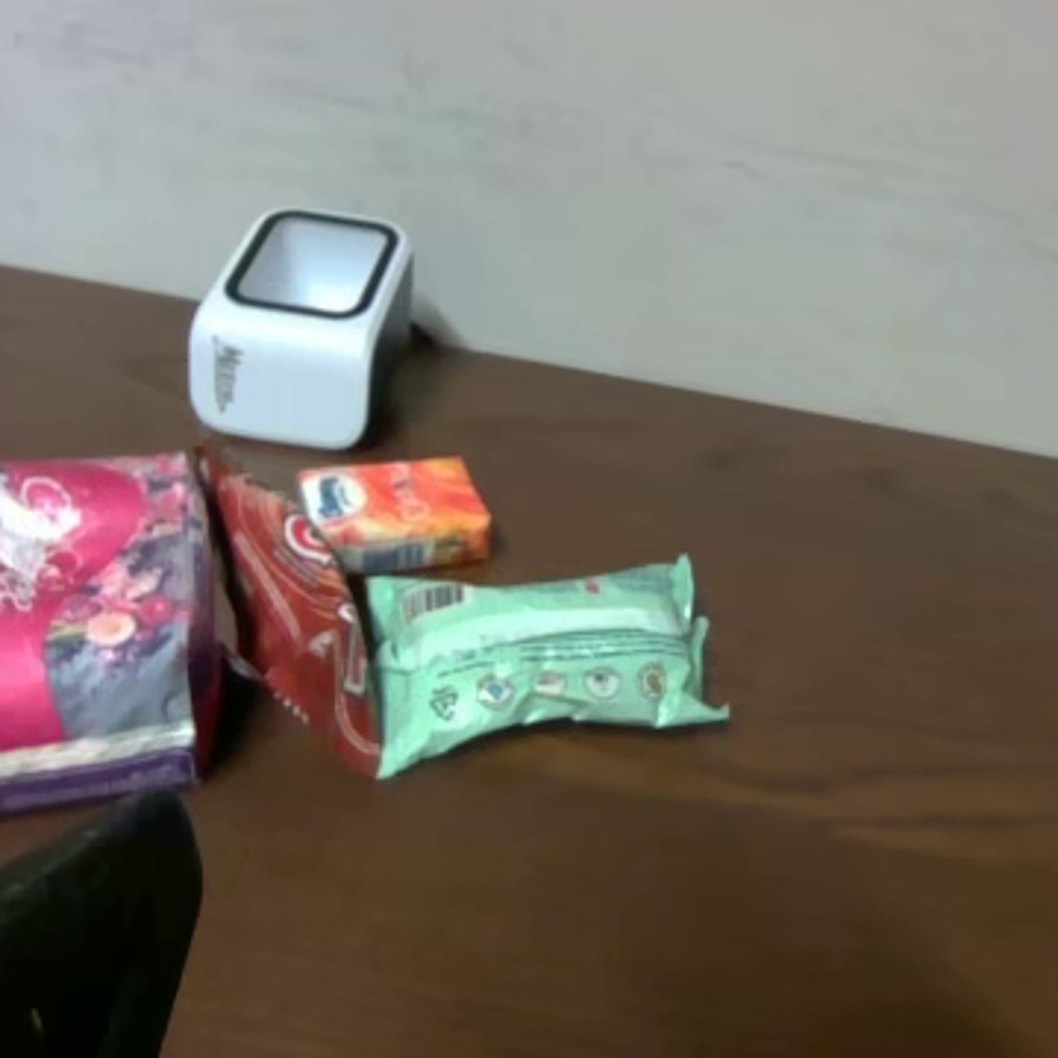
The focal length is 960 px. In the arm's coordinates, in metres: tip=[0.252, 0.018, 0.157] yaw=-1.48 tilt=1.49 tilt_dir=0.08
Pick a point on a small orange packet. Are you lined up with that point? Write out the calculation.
Small orange packet: pixel (395, 512)
Spot straight below the gripper: below the picture
Error right in the picture ≈ -0.098 m
Error up in the picture ≈ 0.281 m
Picture right, in the arm's axes = (cos(yaw), sin(yaw)) = (cos(-1.48), sin(-1.48)) = (0.091, -0.996)
Picture up, in the arm's axes = (-sin(yaw), cos(yaw)) = (0.996, 0.091)
Move = error right × picture right + error up × picture up = -0.098 × (0.091, -0.996) + 0.281 × (0.996, 0.091) = (0.271, 0.123) m
New position = tip + move = (0.252, 0.018) + (0.271, 0.123) = (0.523, 0.141) m
Distance to move = √(0.271² + 0.123²) = 0.298 m
Lined up (within 0.02 m)? 0.298 ≥ 0.02, so no
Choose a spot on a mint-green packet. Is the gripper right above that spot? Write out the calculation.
Mint-green packet: pixel (501, 659)
Spot straight below the gripper: below the picture
Error right in the picture ≈ -0.041 m
Error up in the picture ≈ 0.191 m
Picture right, in the arm's axes = (cos(yaw), sin(yaw)) = (cos(-1.48), sin(-1.48)) = (0.091, -0.996)
Picture up, in the arm's axes = (-sin(yaw), cos(yaw)) = (0.996, 0.091)
Move = error right × picture right + error up × picture up = -0.041 × (0.091, -0.996) + 0.191 × (0.996, 0.091) = (0.187, 0.058) m
New position = tip + move = (0.252, 0.018) + (0.187, 0.058) = (0.439, 0.076) m
Distance to move = √(0.187² + 0.058²) = 0.196 m
Lined up (within 0.02 m)? 0.196 ≥ 0.02, so no
